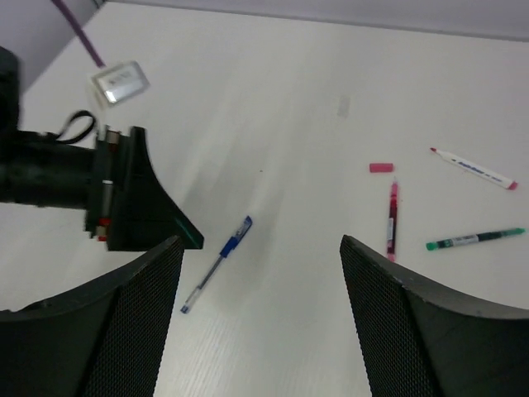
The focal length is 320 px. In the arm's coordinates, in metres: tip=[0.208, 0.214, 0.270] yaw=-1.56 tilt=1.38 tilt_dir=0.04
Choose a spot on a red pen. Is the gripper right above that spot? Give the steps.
Red pen: pixel (393, 198)
Spot straight below the gripper: (294, 325)
Error right in the image ≈ 0.142 m
Error up in the image ≈ 0.157 m
Image right, in the arm's axes = (cos(yaw), sin(yaw)) = (cos(-1.56), sin(-1.56)) = (0.011, -1.000)
Image up, in the arm's axes = (-sin(yaw), cos(yaw)) = (1.000, 0.011)
Move = error right * image right + error up * image up = 0.142 * (0.011, -1.000) + 0.157 * (1.000, 0.011) = (0.159, -0.140) m
Target = tip + move = (0.208, 0.214) + (0.159, -0.140) = (0.367, 0.074) m
Distance to move = sqrt(0.159^2 + (-0.140)^2) = 0.212 m
Lined up (within 0.02 m)? 0.212 >= 0.02, so no
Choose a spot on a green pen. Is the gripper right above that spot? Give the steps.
Green pen: pixel (480, 237)
Spot straight below the gripper: (294, 325)
Error right in the image ≈ 0.232 m
Error up in the image ≈ 0.095 m
Image right, in the arm's axes = (cos(yaw), sin(yaw)) = (cos(-1.56), sin(-1.56)) = (0.011, -1.000)
Image up, in the arm's axes = (-sin(yaw), cos(yaw)) = (1.000, 0.011)
Move = error right * image right + error up * image up = 0.232 * (0.011, -1.000) + 0.095 * (1.000, 0.011) = (0.098, -0.231) m
Target = tip + move = (0.208, 0.214) + (0.098, -0.231) = (0.306, -0.017) m
Distance to move = sqrt(0.098^2 + (-0.231)^2) = 0.251 m
Lined up (within 0.02 m)? 0.251 >= 0.02, so no
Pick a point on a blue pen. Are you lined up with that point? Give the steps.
Blue pen: pixel (241, 231)
Spot straight below the gripper: (294, 325)
Error right in the image ≈ -0.063 m
Error up in the image ≈ 0.119 m
Image right, in the arm's axes = (cos(yaw), sin(yaw)) = (cos(-1.56), sin(-1.56)) = (0.011, -1.000)
Image up, in the arm's axes = (-sin(yaw), cos(yaw)) = (1.000, 0.011)
Move = error right * image right + error up * image up = -0.063 * (0.011, -1.000) + 0.119 * (1.000, 0.011) = (0.118, 0.064) m
Target = tip + move = (0.208, 0.214) + (0.118, 0.064) = (0.326, 0.278) m
Distance to move = sqrt(0.118^2 + 0.064^2) = 0.134 m
Lined up (within 0.02 m)? 0.134 >= 0.02, so no
